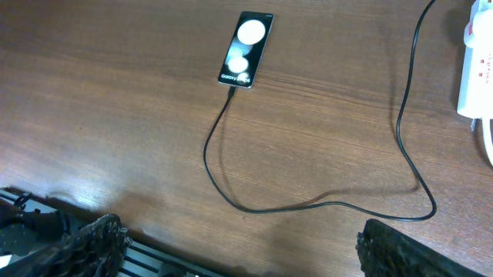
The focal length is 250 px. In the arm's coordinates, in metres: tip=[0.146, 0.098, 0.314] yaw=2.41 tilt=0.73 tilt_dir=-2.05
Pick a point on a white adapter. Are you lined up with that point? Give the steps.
White adapter: pixel (474, 107)
Going straight down, the gripper lands at: (288, 213)
Offset right in the image: about 0.277 m
Offset up in the image: about 0.154 m
Image right, in the arm's axes = (cos(yaw), sin(yaw)) = (cos(2.41), sin(2.41)) = (-0.744, 0.668)
Image up, in the arm's axes = (-sin(yaw), cos(yaw)) = (-0.668, -0.744)
Move = offset right * image right + offset up * image up = 0.277 * (-0.744, 0.668) + 0.154 * (-0.668, -0.744) = (-0.309, 0.070) m
Goal = tip + move = (0.146, 0.098) + (-0.309, 0.070) = (-0.163, 0.168) m
Length of the move = sqrt((-0.309)^2 + 0.070^2) = 0.317 m
Lined up (within 0.02 m)? 0.317 >= 0.02, so no
